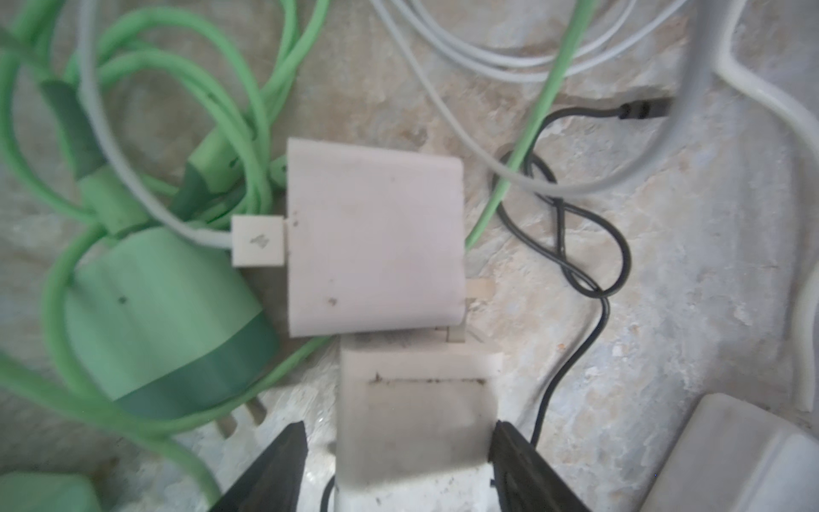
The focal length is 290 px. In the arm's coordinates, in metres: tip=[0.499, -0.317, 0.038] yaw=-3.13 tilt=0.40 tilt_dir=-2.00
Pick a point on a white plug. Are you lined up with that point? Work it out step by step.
White plug: at (416, 421)
Where the gripper would land: (398, 430)
Offset right in the image ~ 0.002 m
Offset up in the image ~ 0.013 m
Image right, in the arm's axes = (cos(yaw), sin(yaw)) = (cos(-3.13), sin(-3.13)) = (-1.000, -0.012)
Image up, in the arm's axes = (-sin(yaw), cos(yaw)) = (0.012, -1.000)
Move = offset right * image right + offset up * image up = 0.002 * (-1.000, -0.012) + 0.013 * (0.012, -1.000) = (-0.002, -0.013) m
New position = tip + move = (0.499, -0.317) + (-0.002, -0.013) = (0.497, -0.330) m
Distance to move = sqrt((-0.002)**2 + (-0.013)**2) = 0.013 m
Lined up (within 0.02 m)? 0.013 < 0.02, so yes
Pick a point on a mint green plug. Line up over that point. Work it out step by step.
Mint green plug: at (155, 311)
Where the gripper would land: (398, 430)
Offset right in the image ~ -0.064 m
Offset up in the image ~ 0.043 m
Image right, in the arm's axes = (cos(yaw), sin(yaw)) = (cos(-3.13), sin(-3.13)) = (-1.000, -0.012)
Image up, in the arm's axes = (-sin(yaw), cos(yaw)) = (0.012, -1.000)
Move = offset right * image right + offset up * image up = -0.064 * (-1.000, -0.012) + 0.043 * (0.012, -1.000) = (0.065, -0.042) m
New position = tip + move = (0.499, -0.317) + (0.065, -0.042) = (0.564, -0.359) m
Distance to move = sqrt(0.065**2 + (-0.042)**2) = 0.077 m
Lined up before moving (within 0.02 m)? 0.077 >= 0.02, so no
